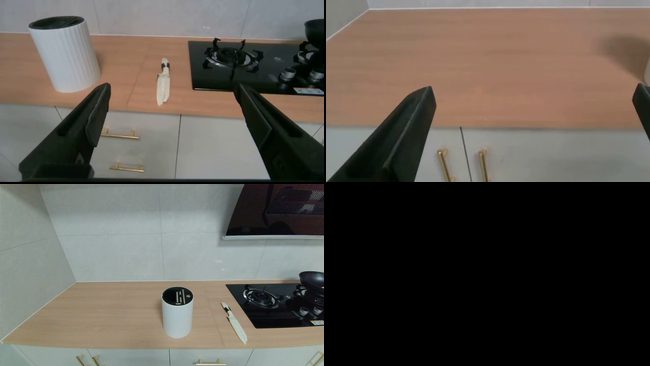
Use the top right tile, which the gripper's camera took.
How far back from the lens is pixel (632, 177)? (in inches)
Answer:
21.7 inches
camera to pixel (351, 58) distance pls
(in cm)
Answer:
71.1 centimetres
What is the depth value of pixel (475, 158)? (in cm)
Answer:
53.9 centimetres
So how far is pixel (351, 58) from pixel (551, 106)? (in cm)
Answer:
51.5 centimetres
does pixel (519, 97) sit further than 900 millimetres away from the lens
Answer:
no
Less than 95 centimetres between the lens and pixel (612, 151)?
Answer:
yes
